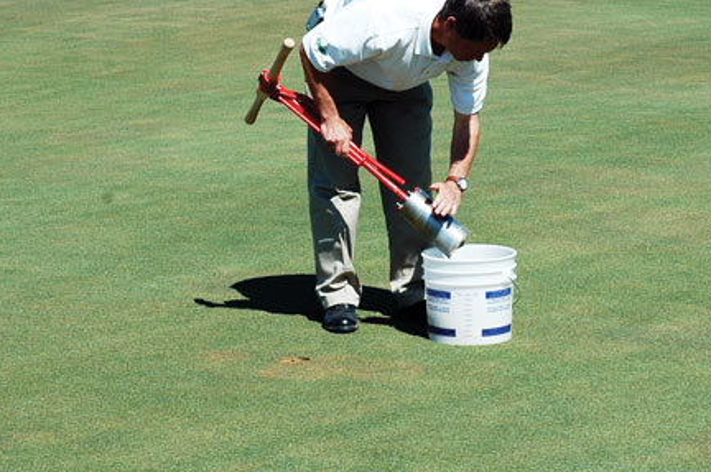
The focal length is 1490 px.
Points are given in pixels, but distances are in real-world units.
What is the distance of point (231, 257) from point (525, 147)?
4.63m

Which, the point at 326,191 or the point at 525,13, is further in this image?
the point at 525,13

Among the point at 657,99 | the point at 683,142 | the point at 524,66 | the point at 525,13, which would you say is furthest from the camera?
the point at 525,13

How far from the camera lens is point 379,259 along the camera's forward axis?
30.2 ft

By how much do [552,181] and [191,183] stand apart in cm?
285

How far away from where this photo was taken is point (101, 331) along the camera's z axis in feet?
24.5

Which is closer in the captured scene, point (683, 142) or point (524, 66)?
point (683, 142)

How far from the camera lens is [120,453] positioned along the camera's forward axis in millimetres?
5619

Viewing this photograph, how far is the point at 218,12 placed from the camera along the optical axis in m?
24.8

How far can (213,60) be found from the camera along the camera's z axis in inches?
796

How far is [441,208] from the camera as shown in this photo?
709cm

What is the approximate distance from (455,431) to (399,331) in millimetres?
1799

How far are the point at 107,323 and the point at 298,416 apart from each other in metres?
1.94

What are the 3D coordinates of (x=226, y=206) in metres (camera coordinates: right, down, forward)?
(-0.95, -0.22, 11.00)

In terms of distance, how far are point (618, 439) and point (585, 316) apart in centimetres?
196

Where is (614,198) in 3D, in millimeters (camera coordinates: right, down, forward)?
(1858, -271, 10713)

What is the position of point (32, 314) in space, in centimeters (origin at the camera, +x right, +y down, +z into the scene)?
(-170, 41, 783)

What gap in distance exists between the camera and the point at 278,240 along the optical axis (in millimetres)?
9804

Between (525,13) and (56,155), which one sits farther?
(525,13)

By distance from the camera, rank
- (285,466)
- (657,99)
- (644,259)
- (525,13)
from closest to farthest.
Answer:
1. (285,466)
2. (644,259)
3. (657,99)
4. (525,13)

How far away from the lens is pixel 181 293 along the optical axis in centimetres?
826

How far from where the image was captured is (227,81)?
60.6 ft

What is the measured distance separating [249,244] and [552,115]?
20.5 feet
